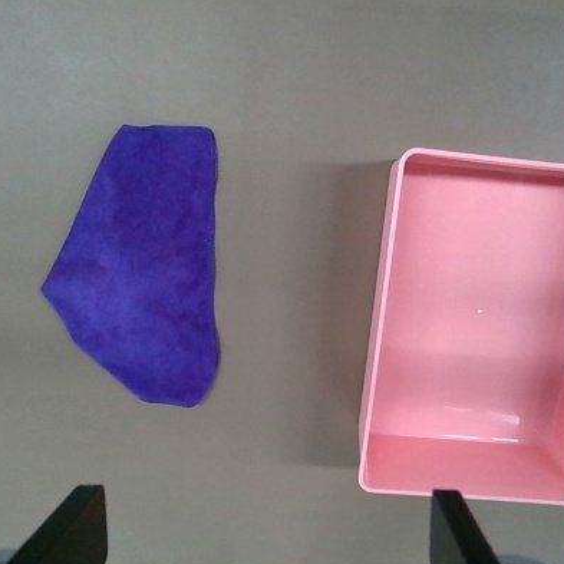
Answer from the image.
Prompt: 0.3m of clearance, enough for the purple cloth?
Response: yep

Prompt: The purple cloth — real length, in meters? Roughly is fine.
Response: 0.28

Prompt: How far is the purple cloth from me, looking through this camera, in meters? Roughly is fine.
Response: 0.57

